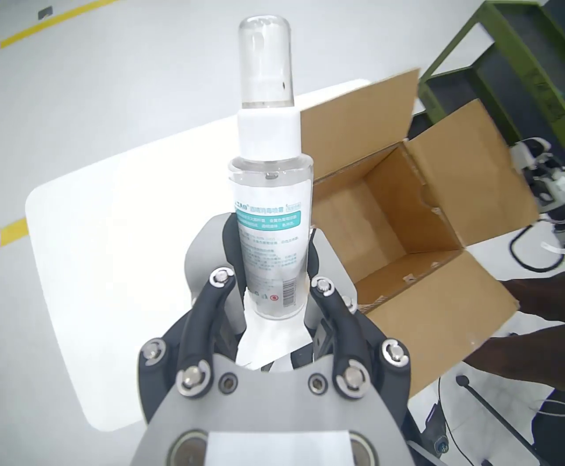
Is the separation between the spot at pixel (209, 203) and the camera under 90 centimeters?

Yes

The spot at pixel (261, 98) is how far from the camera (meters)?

Approximately 0.083 meters

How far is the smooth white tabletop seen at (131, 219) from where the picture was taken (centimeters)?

Approximately 48.1 centimeters

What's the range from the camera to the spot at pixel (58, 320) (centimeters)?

Approximately 43.2 centimeters

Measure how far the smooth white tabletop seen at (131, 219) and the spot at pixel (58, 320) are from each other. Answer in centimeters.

Approximately 27.1 centimeters

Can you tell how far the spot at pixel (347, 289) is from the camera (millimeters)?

Approximately 93 millimeters

